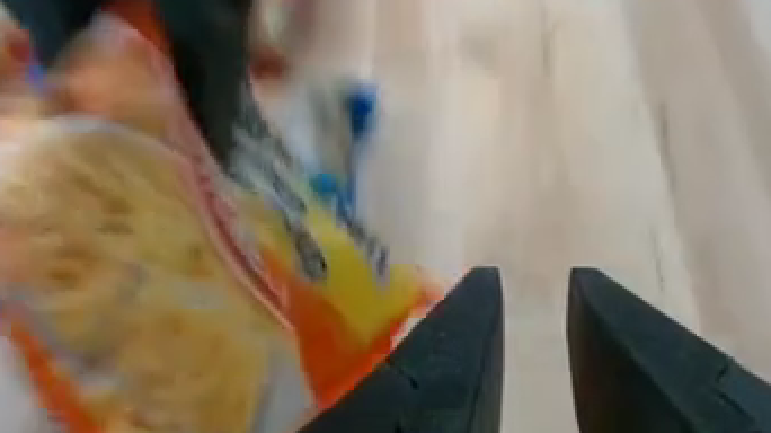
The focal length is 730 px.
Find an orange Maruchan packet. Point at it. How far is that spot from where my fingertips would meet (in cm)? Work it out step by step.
Where the fingertips would meet: pixel (536, 299), depth ≈ 11.0 cm
Orange Maruchan packet: pixel (204, 303), depth ≈ 16.0 cm
Forward = object depth − fingertip depth = 16.0 − 11.0 = 5.0 cm
Right of the fingertips ≈ -6.8 cm
Down from the fingertips ≈ 1.0 cm
Distance = √(forward² + right² + down²) = √(5.0² + (-6.8)² + 1.0²) = 8.5 cm
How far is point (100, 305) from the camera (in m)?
0.14
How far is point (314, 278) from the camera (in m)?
0.19
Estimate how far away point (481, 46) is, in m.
0.38
